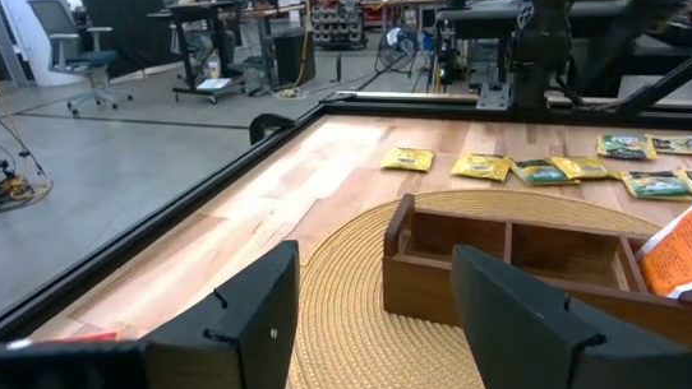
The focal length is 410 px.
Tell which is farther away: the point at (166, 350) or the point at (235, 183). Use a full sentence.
Of the point at (166, 350) and the point at (235, 183), the more remote from the camera is the point at (235, 183).
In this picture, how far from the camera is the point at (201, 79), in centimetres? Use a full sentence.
The point at (201, 79) has a depth from the camera of 459.6 cm.
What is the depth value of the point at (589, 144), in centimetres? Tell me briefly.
The scene depth at the point at (589, 144) is 57.1 cm.
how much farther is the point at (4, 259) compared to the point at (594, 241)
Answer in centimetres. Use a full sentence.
The range offset of the point at (4, 259) beyond the point at (594, 241) is 161.9 cm.
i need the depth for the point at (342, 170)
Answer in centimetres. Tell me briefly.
The scene depth at the point at (342, 170) is 54.3 cm.
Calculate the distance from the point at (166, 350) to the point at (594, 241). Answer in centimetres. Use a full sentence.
In the real scene, the point at (166, 350) and the point at (594, 241) are separated by 34.6 cm, point to point.
